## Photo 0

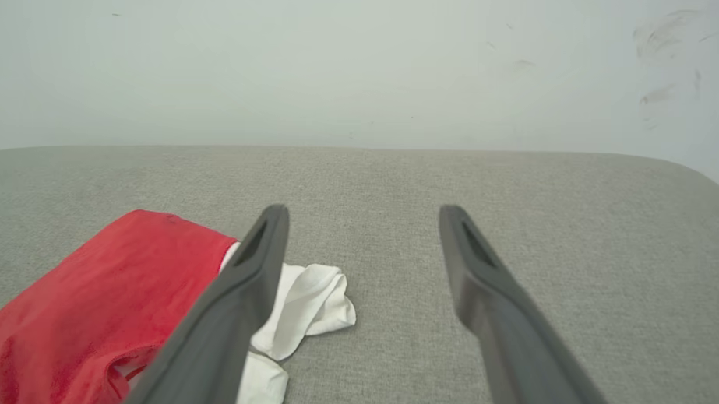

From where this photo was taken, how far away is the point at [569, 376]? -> In camera coordinates, the point at [569, 376] has a depth of 62 mm.
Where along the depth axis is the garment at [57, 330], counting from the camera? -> From the viewpoint of this photo, the garment at [57, 330] is 214 mm away.
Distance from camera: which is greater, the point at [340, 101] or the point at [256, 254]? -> Out of the point at [340, 101] and the point at [256, 254], the one further from the camera is the point at [340, 101].
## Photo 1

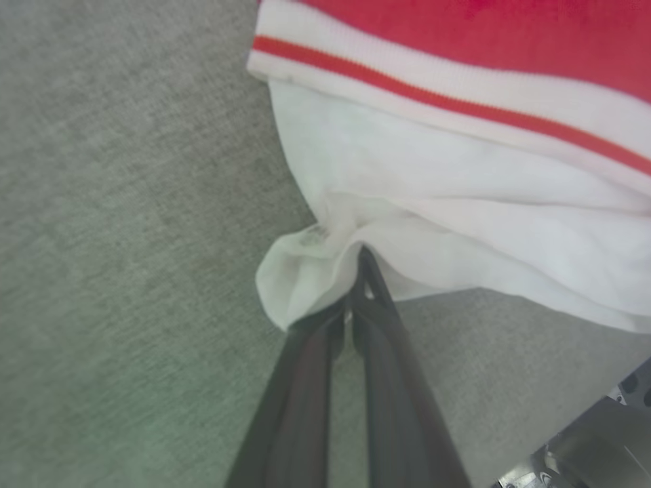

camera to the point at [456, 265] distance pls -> The camera sees the point at [456, 265] at a depth of 94 mm.
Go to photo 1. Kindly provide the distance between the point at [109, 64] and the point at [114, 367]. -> The 3D distance between the point at [109, 64] and the point at [114, 367] comes to 76 mm.
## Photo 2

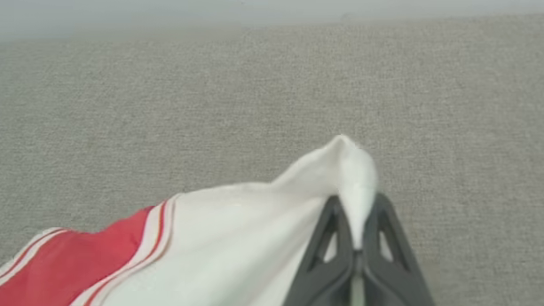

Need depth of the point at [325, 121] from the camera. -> In camera coordinates, the point at [325, 121] has a depth of 282 mm.
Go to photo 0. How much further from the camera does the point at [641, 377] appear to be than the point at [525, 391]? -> The point at [641, 377] is farther from the camera than the point at [525, 391] by 169 mm.
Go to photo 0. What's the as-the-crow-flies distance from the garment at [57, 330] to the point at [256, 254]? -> As the crow flies, the garment at [57, 330] to the point at [256, 254] is 206 mm.
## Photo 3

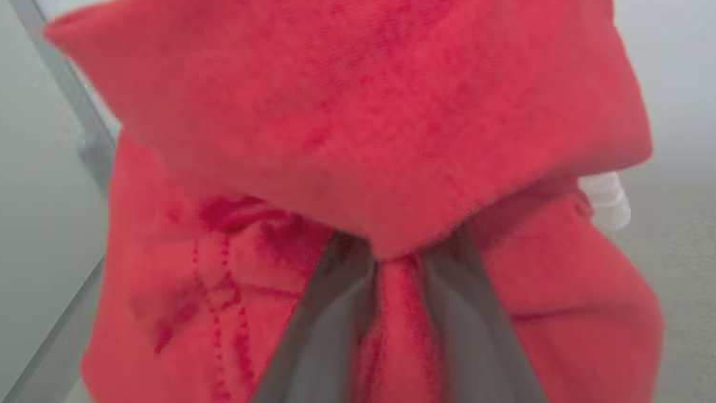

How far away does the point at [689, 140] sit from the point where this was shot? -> The camera is separated from the point at [689, 140] by 463 mm.
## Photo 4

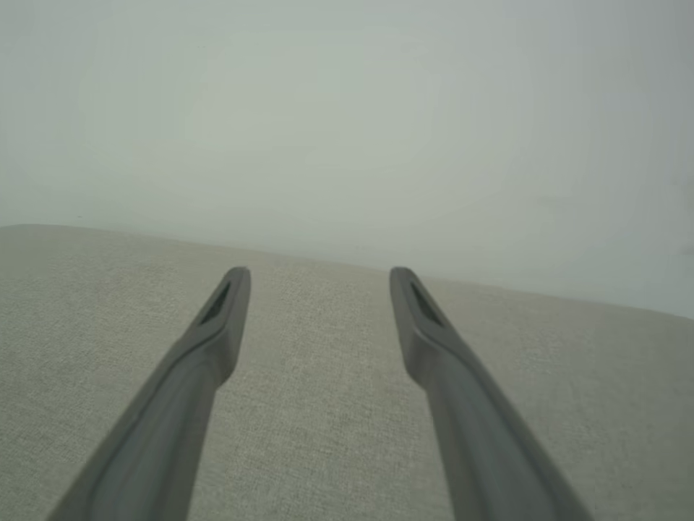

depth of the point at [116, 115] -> The point at [116, 115] lies at roughly 597 mm from the camera.
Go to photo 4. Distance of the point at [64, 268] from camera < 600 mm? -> yes
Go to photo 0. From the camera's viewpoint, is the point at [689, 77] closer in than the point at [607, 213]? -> no
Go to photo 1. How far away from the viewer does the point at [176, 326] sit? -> The picture puts the point at [176, 326] at a depth of 92 mm.
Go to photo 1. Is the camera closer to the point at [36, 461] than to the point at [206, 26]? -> no
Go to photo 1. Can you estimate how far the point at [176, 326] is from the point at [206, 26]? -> The distance of the point at [206, 26] from the point at [176, 326] is about 75 mm.
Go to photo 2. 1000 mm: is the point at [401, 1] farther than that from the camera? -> no
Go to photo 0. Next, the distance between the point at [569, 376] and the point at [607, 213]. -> The segment joining the point at [569, 376] and the point at [607, 213] has a length of 361 mm.
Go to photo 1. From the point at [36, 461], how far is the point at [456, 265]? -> The point at [36, 461] and the point at [456, 265] are 132 mm apart.
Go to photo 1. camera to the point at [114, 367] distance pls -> The point at [114, 367] appears at a camera distance of 93 mm.
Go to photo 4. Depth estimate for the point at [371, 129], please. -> The depth of the point at [371, 129] is 530 mm.
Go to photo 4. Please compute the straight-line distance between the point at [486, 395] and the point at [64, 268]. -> As the crow flies, the point at [486, 395] to the point at [64, 268] is 507 mm.
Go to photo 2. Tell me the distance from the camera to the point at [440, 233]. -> From where the picture was taken, the point at [440, 233] is about 212 mm away.
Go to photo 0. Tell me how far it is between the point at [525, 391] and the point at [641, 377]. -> In the real scene, the point at [525, 391] and the point at [641, 377] are separated by 238 mm, point to point.
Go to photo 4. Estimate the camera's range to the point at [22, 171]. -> The picture puts the point at [22, 171] at a depth of 702 mm.
